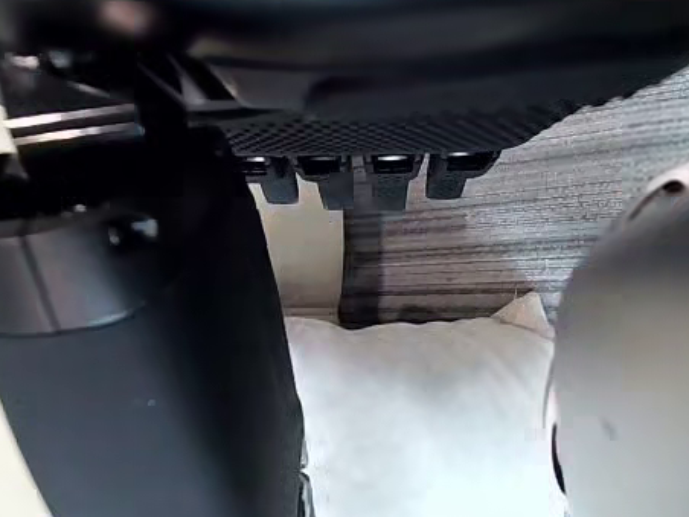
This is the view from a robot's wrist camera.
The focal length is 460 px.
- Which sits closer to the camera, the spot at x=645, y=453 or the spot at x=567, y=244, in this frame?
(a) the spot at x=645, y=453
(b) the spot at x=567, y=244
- (a)
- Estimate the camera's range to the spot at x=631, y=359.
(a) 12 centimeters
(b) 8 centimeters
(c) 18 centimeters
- (b)
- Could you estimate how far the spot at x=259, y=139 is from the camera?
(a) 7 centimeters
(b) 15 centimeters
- (a)
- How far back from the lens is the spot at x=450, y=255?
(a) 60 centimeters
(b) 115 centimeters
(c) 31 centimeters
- (a)
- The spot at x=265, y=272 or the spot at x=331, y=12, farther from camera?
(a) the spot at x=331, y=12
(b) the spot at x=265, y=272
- (b)
